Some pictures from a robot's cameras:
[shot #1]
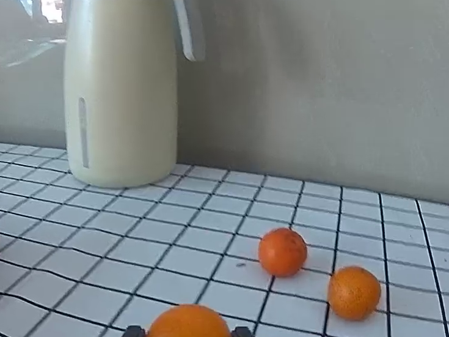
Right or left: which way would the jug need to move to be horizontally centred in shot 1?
right
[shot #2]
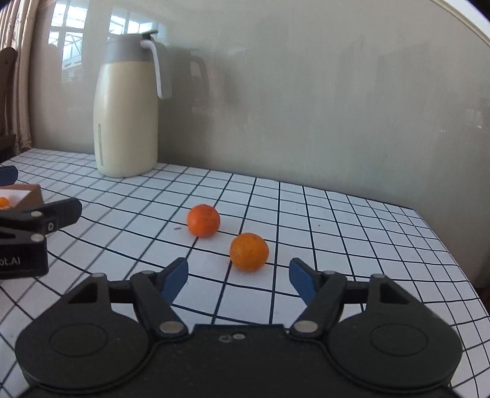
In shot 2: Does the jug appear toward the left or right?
left
